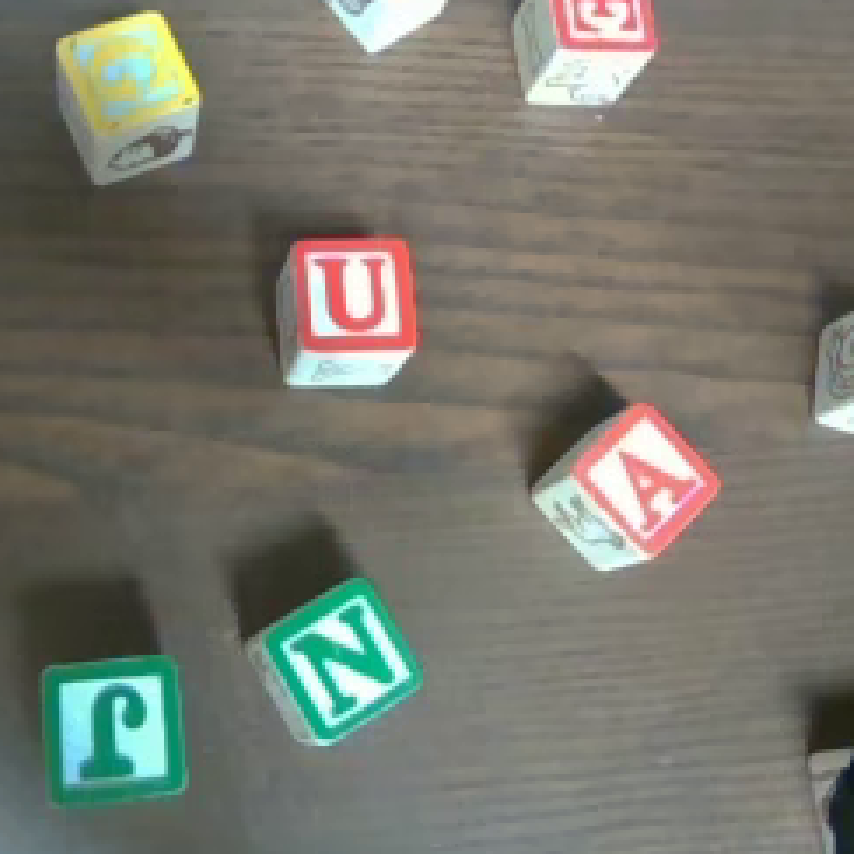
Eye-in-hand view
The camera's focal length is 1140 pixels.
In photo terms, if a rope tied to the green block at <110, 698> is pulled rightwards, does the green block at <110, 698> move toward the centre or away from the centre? toward the centre
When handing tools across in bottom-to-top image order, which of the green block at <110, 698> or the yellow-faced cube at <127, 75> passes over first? the green block
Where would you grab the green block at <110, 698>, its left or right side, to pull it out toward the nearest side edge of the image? left
